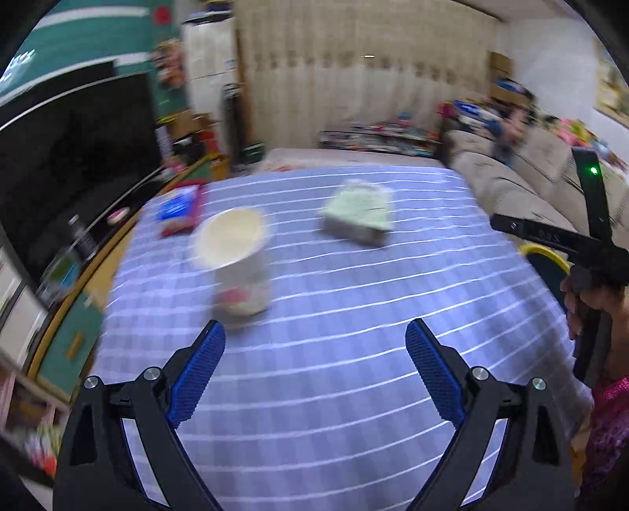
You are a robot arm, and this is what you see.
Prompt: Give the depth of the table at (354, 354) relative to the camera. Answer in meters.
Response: 0.19 m

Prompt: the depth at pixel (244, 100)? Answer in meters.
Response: 2.08 m

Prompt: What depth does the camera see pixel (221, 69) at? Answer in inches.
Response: 65 in

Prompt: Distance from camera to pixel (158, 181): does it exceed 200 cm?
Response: No

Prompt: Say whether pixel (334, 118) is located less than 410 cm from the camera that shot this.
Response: Yes

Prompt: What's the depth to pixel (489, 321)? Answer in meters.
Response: 0.20 m

